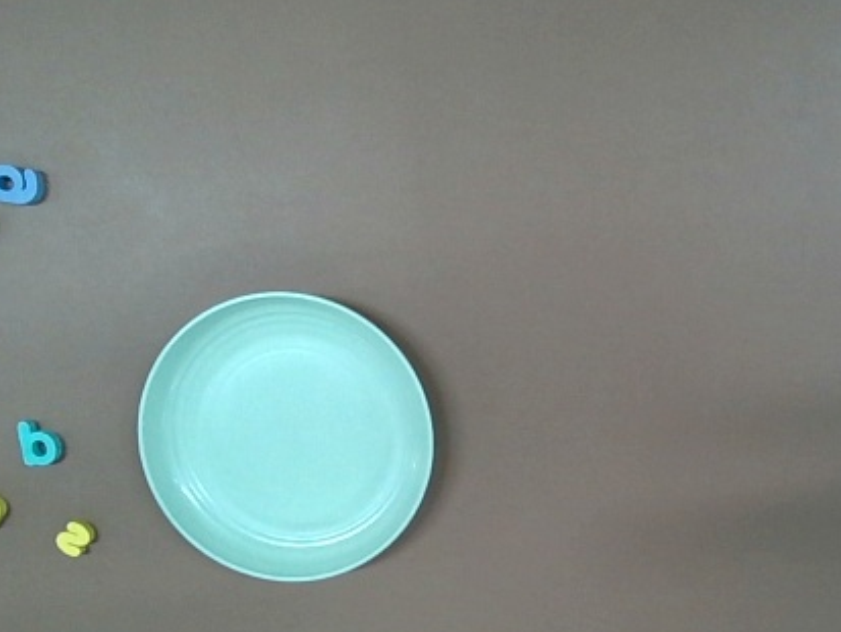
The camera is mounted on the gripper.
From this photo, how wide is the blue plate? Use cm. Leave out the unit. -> 19.8
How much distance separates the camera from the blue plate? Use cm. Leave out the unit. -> 54.6
